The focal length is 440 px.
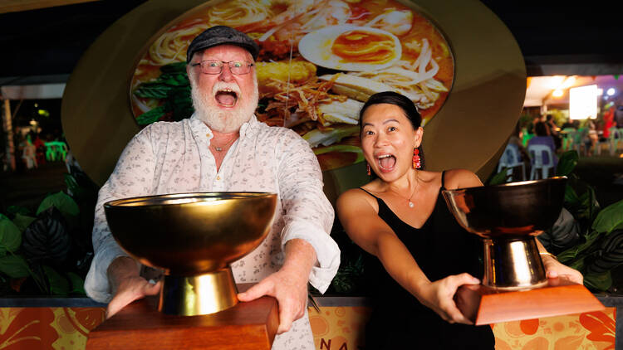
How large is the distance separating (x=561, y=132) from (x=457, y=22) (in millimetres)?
10844

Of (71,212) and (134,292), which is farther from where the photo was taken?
(71,212)

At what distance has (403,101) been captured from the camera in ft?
5.04

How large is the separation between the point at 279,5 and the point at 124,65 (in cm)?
104

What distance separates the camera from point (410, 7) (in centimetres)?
256

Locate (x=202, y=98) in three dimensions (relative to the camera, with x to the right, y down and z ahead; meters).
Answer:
(-0.36, -0.26, 1.45)

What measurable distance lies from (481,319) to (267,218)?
1.40 ft

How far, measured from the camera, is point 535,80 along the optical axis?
7.31 meters

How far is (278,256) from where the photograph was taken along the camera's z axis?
137cm

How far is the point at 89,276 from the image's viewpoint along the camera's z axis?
39.8 inches

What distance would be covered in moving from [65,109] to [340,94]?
1.67 meters

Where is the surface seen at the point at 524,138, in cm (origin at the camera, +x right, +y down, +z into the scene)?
(598, -104, 1225)

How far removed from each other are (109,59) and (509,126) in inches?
94.5

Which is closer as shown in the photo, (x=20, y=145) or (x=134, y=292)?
(x=134, y=292)

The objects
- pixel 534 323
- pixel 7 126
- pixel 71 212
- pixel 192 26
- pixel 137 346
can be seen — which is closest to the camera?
pixel 137 346

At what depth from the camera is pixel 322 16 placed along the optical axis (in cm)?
265

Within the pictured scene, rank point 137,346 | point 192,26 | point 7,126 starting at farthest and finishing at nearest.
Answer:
point 7,126, point 192,26, point 137,346

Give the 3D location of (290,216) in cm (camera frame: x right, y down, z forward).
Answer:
(-5, 10, 107)

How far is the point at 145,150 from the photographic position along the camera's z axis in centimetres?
134

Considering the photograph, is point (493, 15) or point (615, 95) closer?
point (493, 15)

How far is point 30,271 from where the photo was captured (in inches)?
80.7

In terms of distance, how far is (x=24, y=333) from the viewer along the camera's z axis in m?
2.04

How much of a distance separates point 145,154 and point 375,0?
6.13 ft
